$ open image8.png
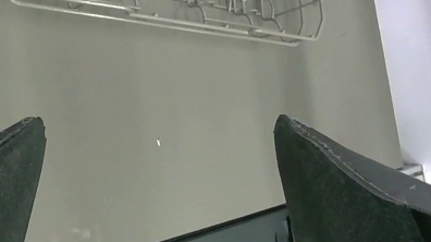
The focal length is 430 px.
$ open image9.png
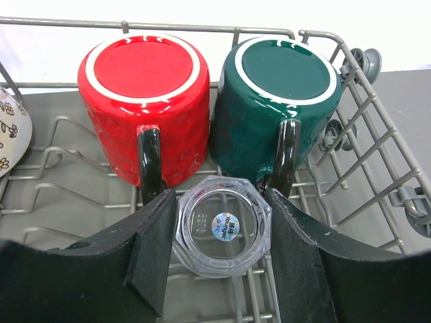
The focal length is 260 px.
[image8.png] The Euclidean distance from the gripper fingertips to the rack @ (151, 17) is 322 millimetres.
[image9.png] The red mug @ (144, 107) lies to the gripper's left.
